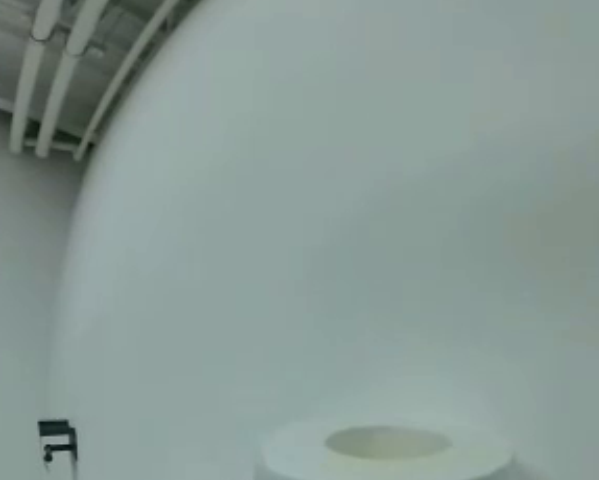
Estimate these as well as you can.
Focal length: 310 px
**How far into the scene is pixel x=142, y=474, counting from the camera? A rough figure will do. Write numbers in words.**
Three hundred thirty-six millimetres.

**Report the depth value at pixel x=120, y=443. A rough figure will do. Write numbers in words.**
Four hundred sixteen millimetres.

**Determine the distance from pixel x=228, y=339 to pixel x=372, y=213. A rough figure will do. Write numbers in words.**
One hundred sixty millimetres.

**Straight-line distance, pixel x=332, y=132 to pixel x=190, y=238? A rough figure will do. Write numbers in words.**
Two hundred eight millimetres.

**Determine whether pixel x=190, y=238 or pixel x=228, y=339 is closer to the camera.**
Pixel x=228, y=339.

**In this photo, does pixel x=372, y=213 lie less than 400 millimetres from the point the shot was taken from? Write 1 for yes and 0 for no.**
1

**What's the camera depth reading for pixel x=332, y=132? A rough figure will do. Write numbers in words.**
Two hundred fifty-four millimetres.

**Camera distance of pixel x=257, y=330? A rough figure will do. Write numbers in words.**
Two hundred thirty-nine millimetres.

